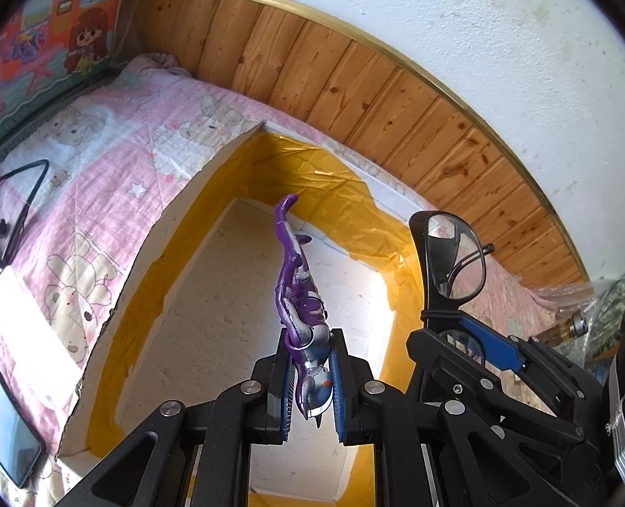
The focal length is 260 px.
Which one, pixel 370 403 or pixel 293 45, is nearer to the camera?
pixel 370 403

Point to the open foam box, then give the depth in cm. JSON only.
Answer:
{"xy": [175, 225], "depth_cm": 16.6}

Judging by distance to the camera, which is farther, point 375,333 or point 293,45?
point 293,45

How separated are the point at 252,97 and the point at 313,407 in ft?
1.786

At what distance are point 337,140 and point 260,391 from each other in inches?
20.20

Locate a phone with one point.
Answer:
(1, 417)

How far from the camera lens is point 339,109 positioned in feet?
1.479

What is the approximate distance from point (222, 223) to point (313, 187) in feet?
0.355

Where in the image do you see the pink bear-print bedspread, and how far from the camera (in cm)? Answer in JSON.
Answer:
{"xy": [100, 177], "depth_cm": 24.1}

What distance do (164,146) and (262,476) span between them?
0.410 meters

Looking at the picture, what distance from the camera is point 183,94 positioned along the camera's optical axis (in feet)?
1.224

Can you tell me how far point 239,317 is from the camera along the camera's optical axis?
0.241 m

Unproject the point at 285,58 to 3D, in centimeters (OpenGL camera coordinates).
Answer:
(-4.8, 36.2, -38.9)

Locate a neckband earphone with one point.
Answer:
(10, 212)

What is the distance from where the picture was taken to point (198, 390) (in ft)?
0.619

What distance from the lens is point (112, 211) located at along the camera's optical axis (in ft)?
0.761

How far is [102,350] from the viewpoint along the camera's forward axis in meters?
0.097

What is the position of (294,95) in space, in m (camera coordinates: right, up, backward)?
(-0.034, 0.306, -0.446)

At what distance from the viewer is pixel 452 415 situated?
5.8cm

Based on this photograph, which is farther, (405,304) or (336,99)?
(336,99)

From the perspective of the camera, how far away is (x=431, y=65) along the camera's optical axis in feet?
1.124
